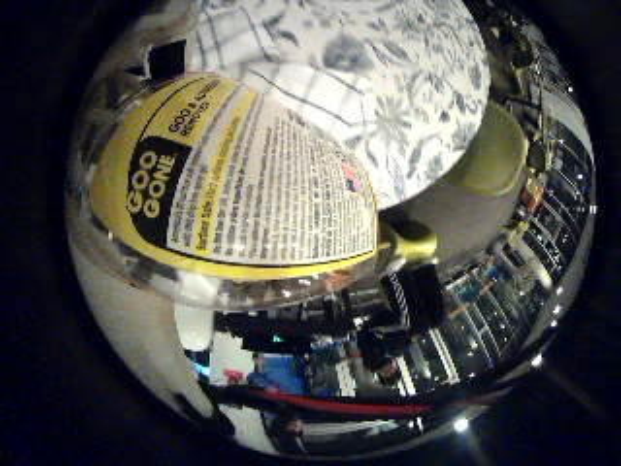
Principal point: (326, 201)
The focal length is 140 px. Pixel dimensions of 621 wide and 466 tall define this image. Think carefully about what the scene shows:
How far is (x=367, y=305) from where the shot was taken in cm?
207.2

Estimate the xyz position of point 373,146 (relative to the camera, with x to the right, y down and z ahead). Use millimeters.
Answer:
(81, -95, 269)

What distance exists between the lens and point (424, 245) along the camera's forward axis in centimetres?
114.2

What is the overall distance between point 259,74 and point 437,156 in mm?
398

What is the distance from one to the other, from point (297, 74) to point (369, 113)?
13.5cm

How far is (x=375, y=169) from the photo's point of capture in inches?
11.52

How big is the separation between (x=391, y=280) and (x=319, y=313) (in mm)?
1481

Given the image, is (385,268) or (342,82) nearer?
(342,82)

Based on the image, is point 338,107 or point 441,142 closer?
point 338,107

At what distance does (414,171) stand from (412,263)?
1269mm

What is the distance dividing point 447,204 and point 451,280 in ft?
6.227

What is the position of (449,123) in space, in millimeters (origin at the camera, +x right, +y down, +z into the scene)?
(281, -173, 263)

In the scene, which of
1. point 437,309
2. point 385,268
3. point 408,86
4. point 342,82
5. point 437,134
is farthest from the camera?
point 385,268

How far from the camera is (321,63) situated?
17.8 cm

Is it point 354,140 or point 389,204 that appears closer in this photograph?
point 354,140

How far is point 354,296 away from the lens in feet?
6.784

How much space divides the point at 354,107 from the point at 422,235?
4.625 feet

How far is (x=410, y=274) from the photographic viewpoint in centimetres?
109.3

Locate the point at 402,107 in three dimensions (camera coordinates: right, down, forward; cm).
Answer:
(13.8, -17.0, 23.9)

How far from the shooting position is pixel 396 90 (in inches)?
8.71

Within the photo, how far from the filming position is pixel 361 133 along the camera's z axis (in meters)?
0.245

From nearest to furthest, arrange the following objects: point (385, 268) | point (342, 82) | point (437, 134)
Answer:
point (342, 82) → point (437, 134) → point (385, 268)

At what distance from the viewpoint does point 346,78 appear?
0.187m
